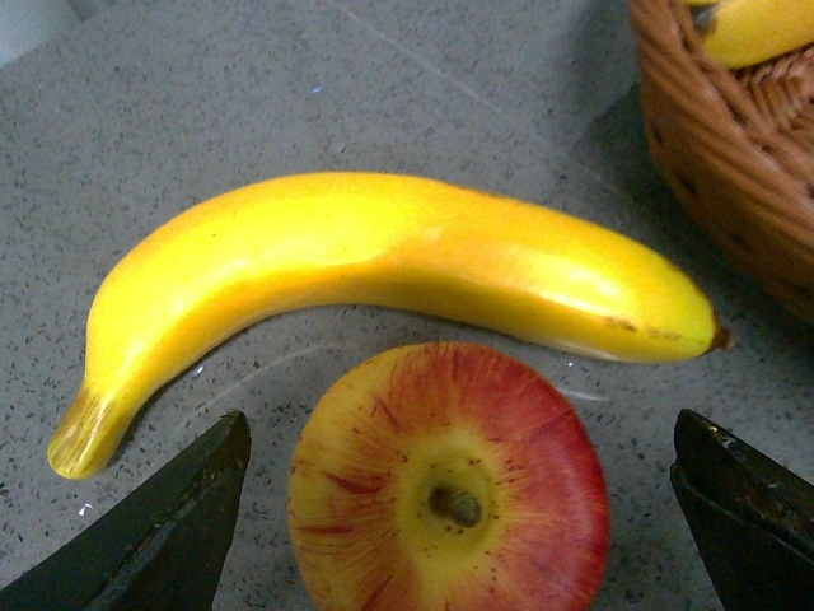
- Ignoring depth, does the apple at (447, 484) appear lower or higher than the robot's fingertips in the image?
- lower
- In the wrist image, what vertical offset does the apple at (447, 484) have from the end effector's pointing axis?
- 2 mm down
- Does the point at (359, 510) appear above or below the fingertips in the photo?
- below
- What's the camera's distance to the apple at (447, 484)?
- 90 mm
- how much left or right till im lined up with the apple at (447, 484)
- 2 mm left
